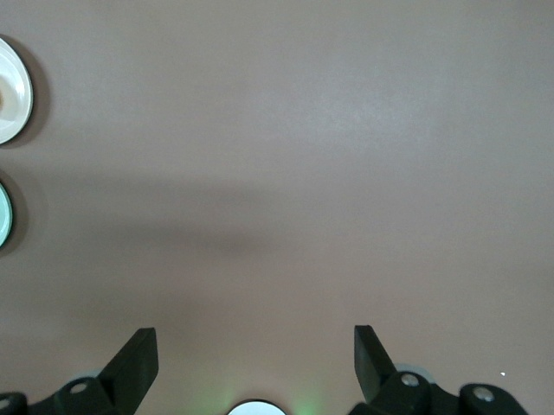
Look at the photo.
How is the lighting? Soft and fairly dim, with faint shadows
Depth to pixel x=97, y=14, please. Tell me briefly. Measured from the camera, pixel x=97, y=14 is 55.8cm away.
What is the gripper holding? The gripper isn't holding anything.
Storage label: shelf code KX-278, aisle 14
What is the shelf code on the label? The shelf code is KX-278.
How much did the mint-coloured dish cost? I can't tell its price from a photo.
is the cream plate near x=16, y=91 closer than 100cm to the camera
Return a boolean. True
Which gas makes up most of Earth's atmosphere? Nitrogen
